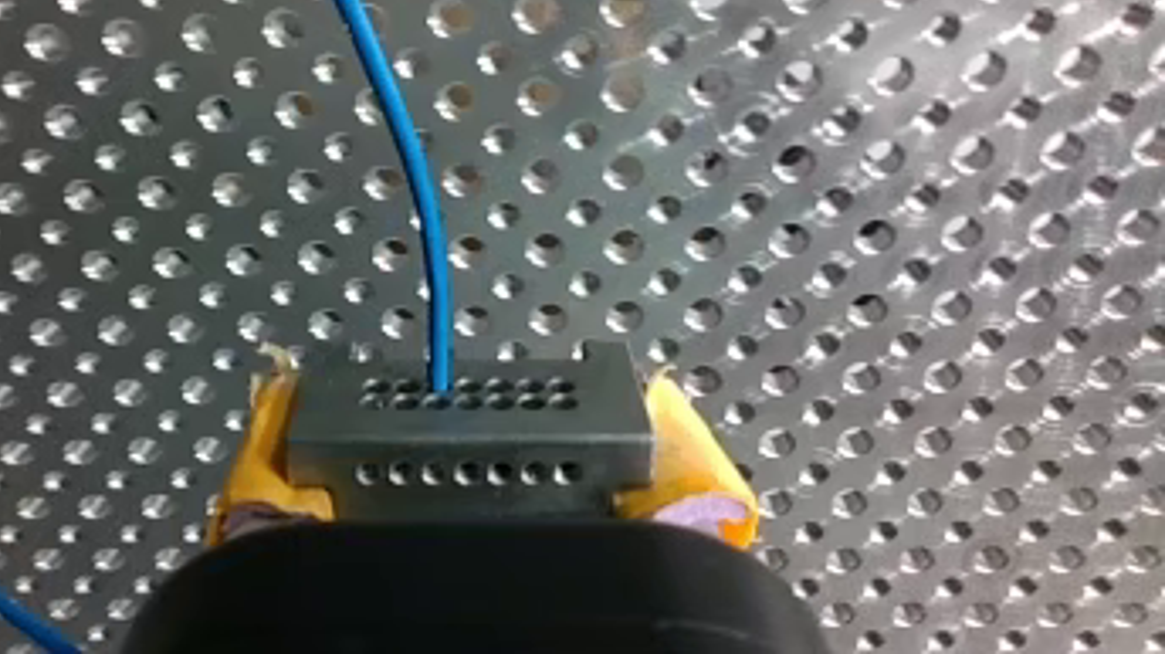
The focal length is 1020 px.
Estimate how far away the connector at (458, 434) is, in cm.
11.5
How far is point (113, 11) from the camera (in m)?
0.248
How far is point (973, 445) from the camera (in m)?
0.274
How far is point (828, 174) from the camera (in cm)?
24.7
